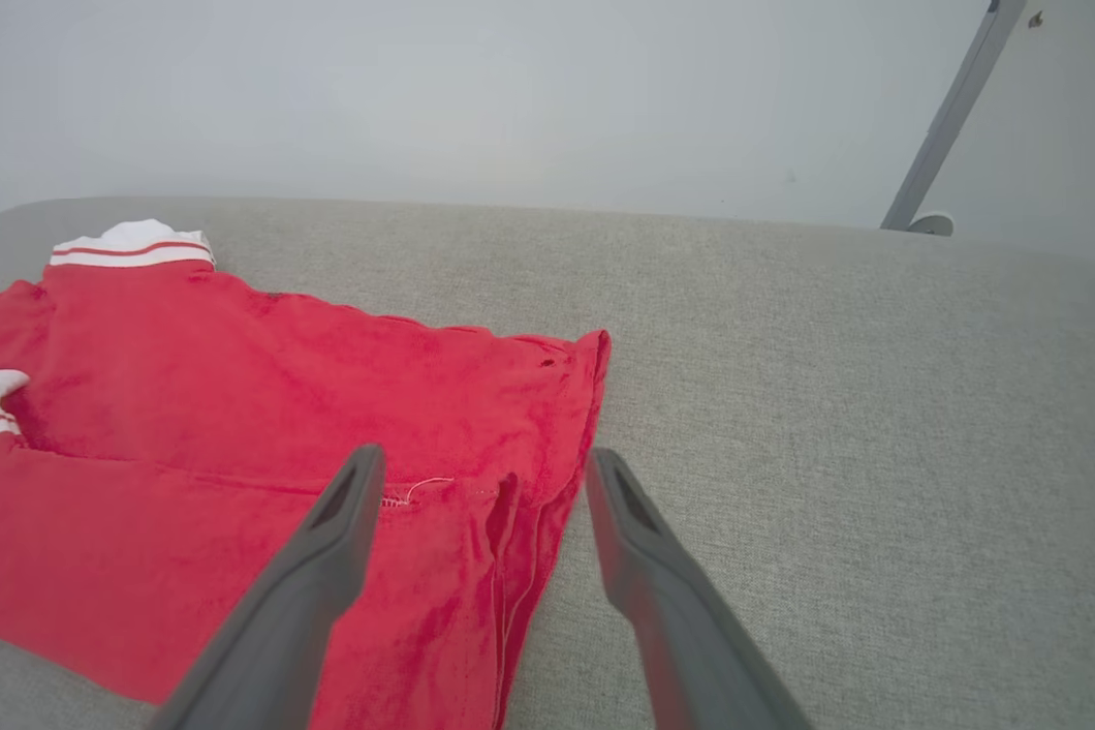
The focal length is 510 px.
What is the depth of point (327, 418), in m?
0.27
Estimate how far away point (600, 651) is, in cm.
19.0
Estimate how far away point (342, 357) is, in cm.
28.9
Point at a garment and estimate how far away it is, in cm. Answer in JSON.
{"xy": [229, 414], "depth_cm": 27.0}
